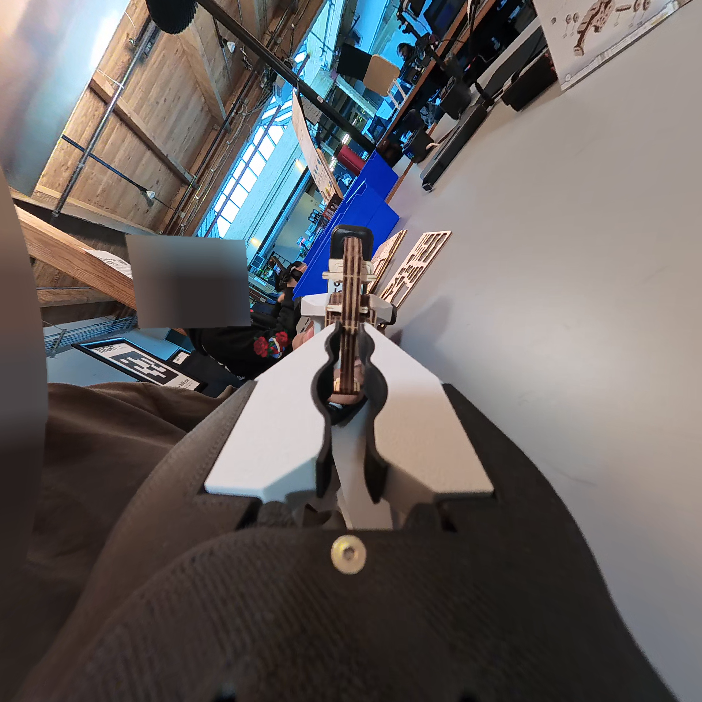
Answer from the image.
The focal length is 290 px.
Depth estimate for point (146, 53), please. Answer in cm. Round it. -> 303
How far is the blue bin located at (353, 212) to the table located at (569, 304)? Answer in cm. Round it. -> 51
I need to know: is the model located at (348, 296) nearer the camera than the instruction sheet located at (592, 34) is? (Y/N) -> Y.
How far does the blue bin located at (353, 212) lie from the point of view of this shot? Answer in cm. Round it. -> 59
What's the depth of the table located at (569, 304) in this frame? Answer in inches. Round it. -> 6
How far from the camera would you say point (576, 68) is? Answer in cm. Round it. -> 27
